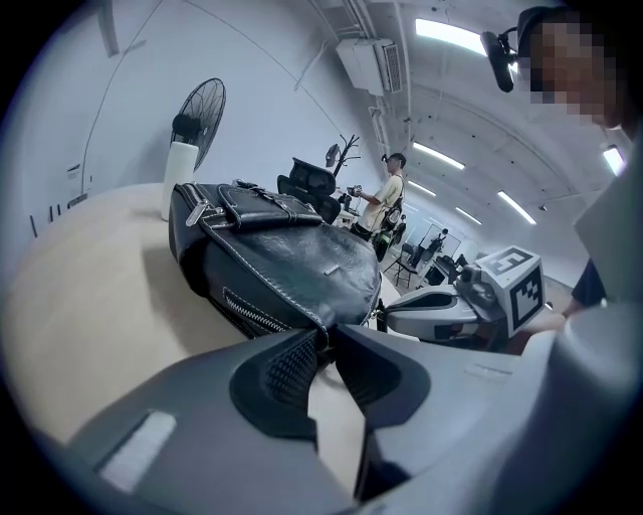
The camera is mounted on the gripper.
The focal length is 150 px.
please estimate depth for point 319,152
2.187 meters
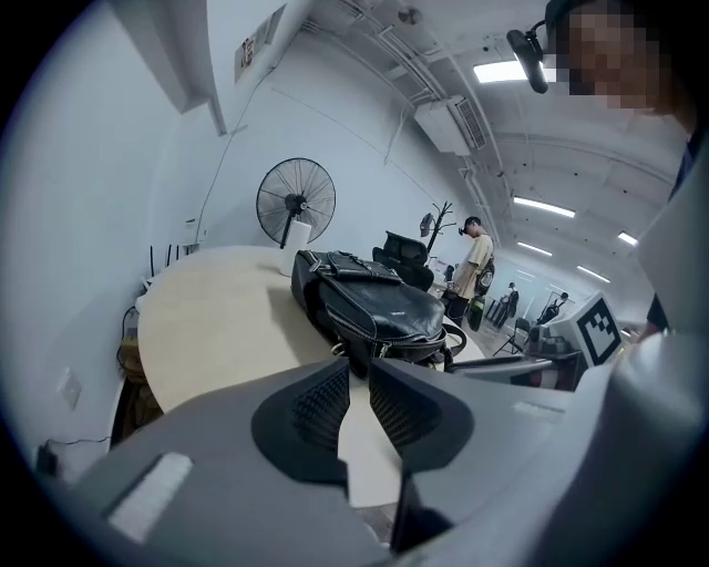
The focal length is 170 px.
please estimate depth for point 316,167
1.297 meters
